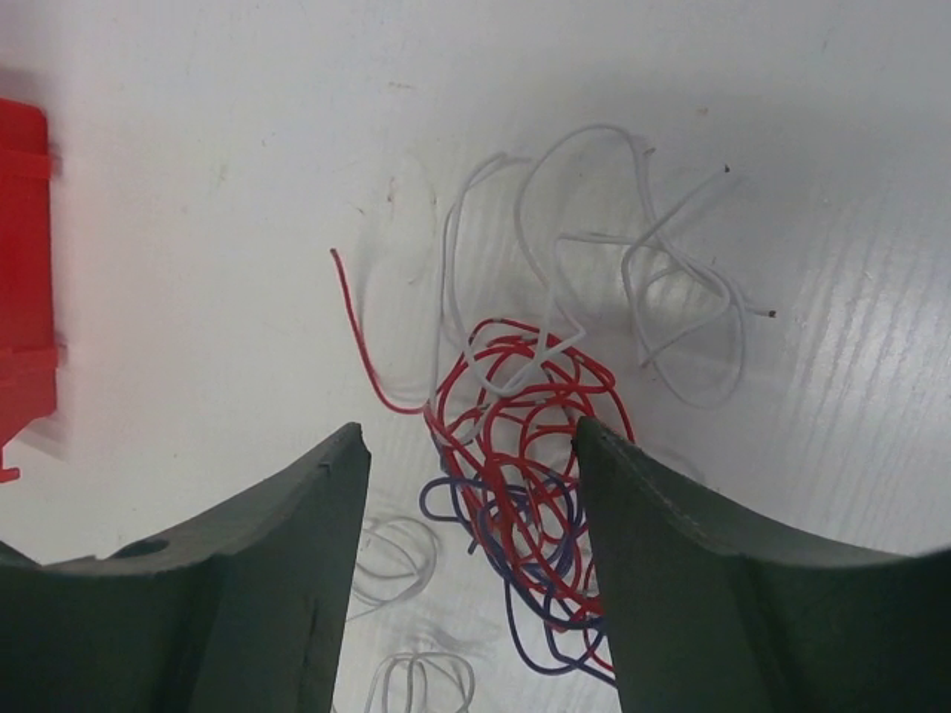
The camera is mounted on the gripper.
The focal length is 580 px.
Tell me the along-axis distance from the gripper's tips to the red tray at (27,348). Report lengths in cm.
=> 9.8 cm
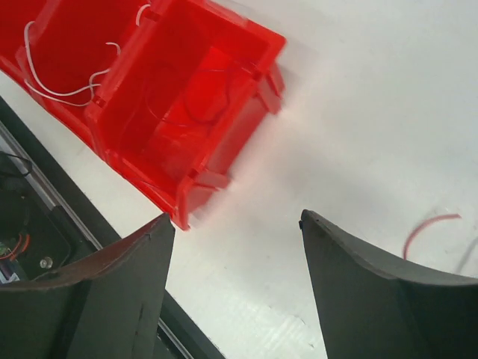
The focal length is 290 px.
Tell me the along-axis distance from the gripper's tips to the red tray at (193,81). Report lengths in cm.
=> 21.1 cm
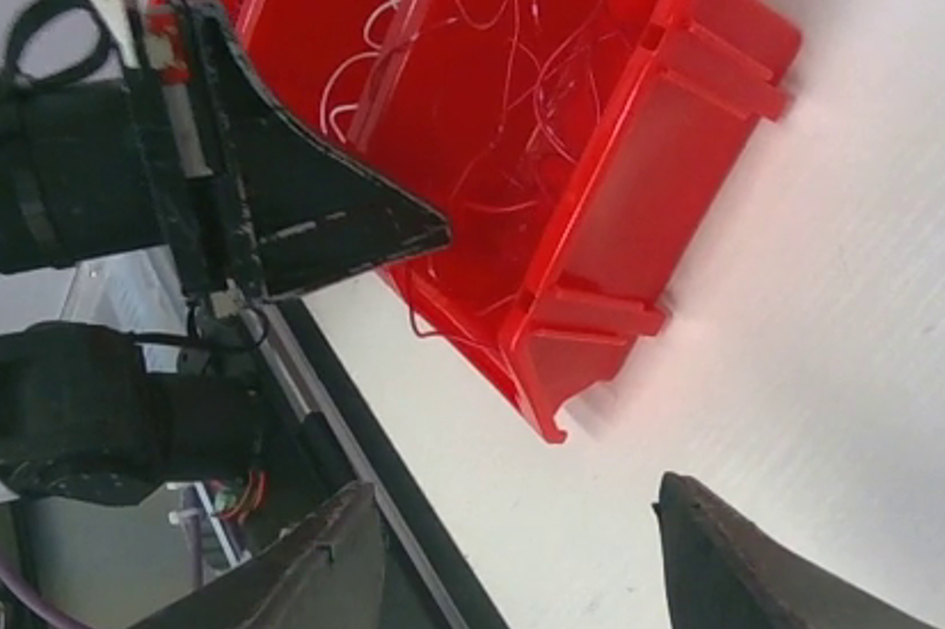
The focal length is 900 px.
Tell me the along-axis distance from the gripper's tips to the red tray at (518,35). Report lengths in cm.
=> 25.7 cm
